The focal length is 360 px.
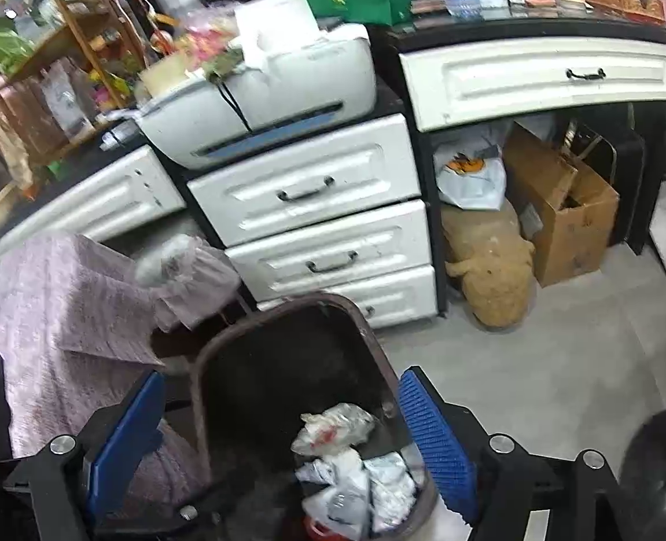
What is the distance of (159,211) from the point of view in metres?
0.660

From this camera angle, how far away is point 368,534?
1.333 ft

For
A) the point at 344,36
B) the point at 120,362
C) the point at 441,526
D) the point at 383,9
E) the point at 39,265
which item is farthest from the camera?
the point at 441,526

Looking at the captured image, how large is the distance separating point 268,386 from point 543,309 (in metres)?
0.794

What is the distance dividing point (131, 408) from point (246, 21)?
1.748 feet

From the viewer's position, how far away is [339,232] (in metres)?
0.719

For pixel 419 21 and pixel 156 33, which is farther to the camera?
pixel 156 33

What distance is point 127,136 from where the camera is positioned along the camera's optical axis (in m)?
0.589

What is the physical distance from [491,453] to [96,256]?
18.23 inches

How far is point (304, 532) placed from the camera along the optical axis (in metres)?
0.422

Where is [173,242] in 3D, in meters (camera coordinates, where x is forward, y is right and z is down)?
(0.725, -0.346, -0.064)

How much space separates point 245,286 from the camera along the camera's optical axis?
2.695ft

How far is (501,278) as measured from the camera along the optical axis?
30.46 inches

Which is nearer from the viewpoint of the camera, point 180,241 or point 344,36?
point 344,36

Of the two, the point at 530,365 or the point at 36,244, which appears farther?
the point at 530,365

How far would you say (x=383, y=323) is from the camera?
91.5 cm

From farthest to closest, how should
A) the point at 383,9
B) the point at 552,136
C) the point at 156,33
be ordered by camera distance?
1. the point at 552,136
2. the point at 156,33
3. the point at 383,9

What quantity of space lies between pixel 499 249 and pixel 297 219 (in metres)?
0.481

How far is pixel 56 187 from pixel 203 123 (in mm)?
418

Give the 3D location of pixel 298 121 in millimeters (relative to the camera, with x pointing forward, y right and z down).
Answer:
(550, -52, -245)

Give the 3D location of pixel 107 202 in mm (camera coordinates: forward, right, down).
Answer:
(627, -464, -148)

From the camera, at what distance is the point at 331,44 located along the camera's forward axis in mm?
445

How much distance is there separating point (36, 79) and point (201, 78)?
0.676m
